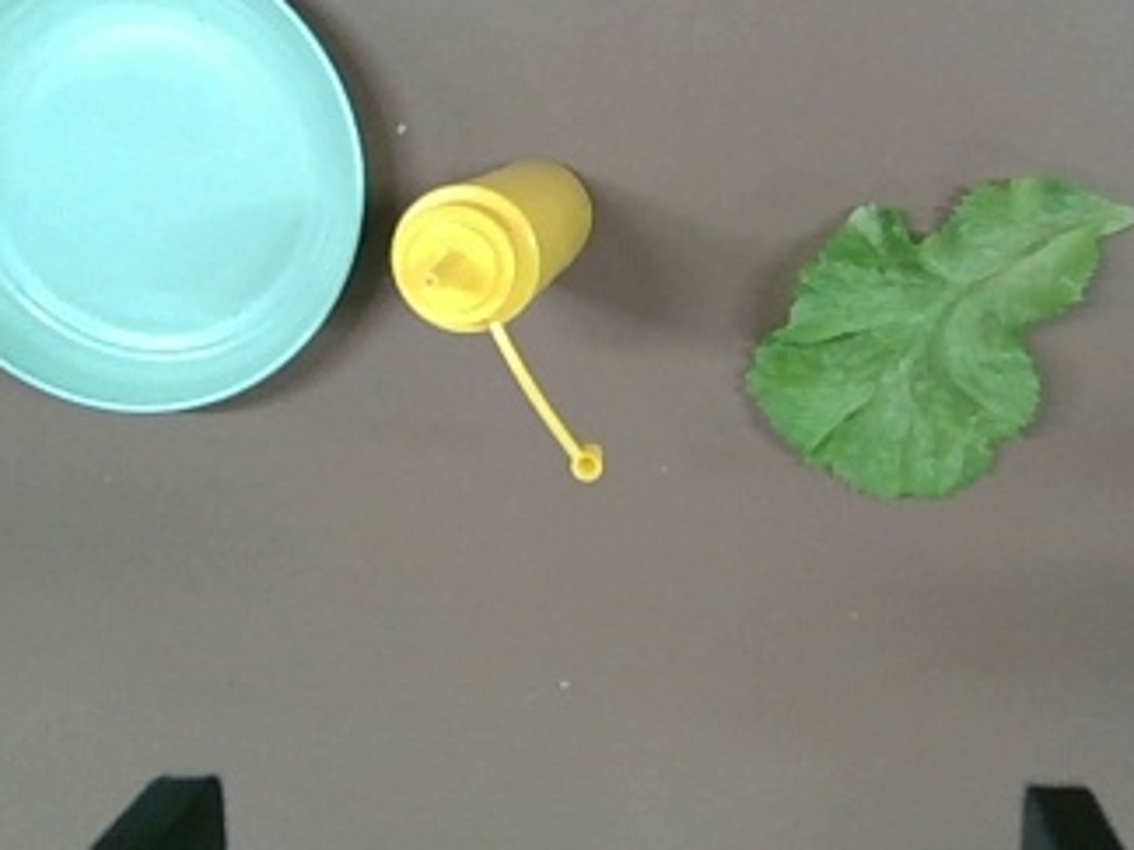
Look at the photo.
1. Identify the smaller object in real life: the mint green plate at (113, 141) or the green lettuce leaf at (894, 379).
The green lettuce leaf
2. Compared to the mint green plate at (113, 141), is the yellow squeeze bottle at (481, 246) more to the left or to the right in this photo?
Right
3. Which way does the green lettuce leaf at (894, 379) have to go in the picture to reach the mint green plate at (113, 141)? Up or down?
Up
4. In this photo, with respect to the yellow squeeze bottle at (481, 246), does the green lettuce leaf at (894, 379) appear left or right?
Right
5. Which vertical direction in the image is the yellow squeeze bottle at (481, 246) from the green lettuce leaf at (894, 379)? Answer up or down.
Up
